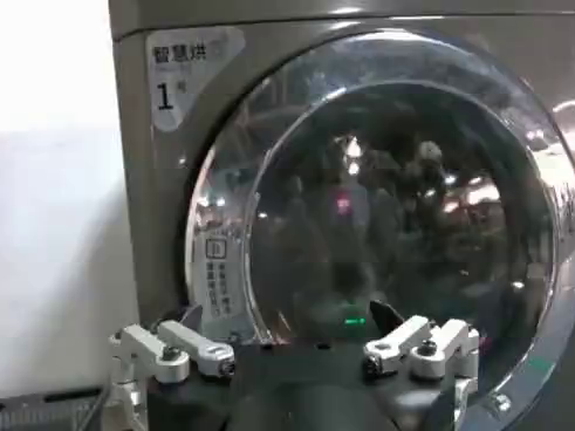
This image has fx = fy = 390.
1. Quick one: depth of the door at <401, 199>? Answer in a sentence.
Its depth is about 534 mm.
2. The spot at <549, 310>: less than 900 mm from camera? Answer yes or no.
yes
3. Quick one: depth of the spot at <413, 76>? Answer in a sentence.
It's 489 mm away.
4. From the camera, how far is the spot at <295, 203>? Tell me briefly.
Estimated at 497 mm.
5. Depth estimate for the spot at <553, 354>, please. Tell me briefly.
Approximately 523 mm.
